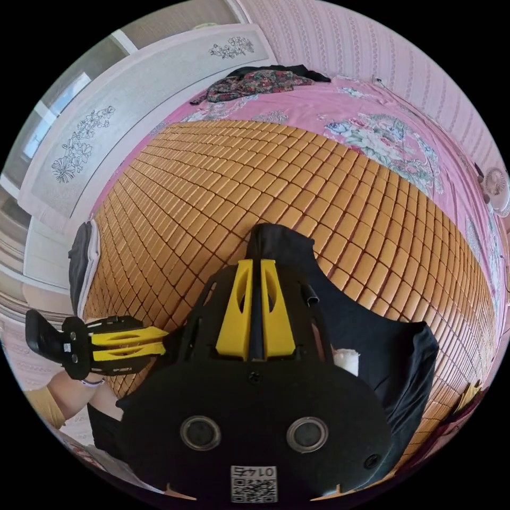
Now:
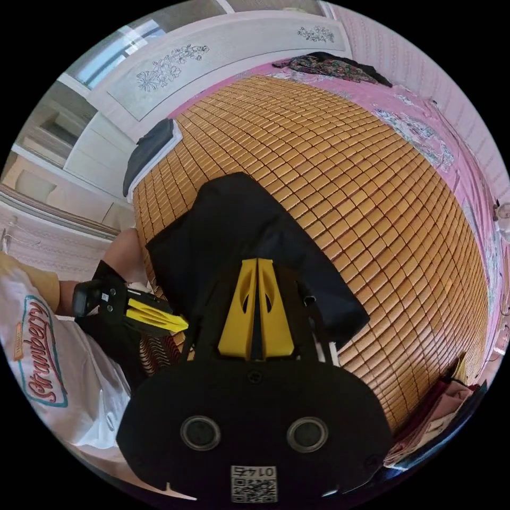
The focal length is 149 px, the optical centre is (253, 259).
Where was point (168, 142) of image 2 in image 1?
[85, 262]
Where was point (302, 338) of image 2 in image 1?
on the gripper
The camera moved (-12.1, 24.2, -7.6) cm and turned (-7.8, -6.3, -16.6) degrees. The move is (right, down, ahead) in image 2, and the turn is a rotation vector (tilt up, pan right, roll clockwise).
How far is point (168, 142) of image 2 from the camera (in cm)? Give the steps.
In image 1: (85, 262)
Lens distortion: too large to triangulate
Depth by eye ~ 36.6 cm
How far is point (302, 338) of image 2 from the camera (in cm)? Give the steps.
In image 1: it moves with the camera, so can't triangulate
Depth by eye ~ 6.0 cm
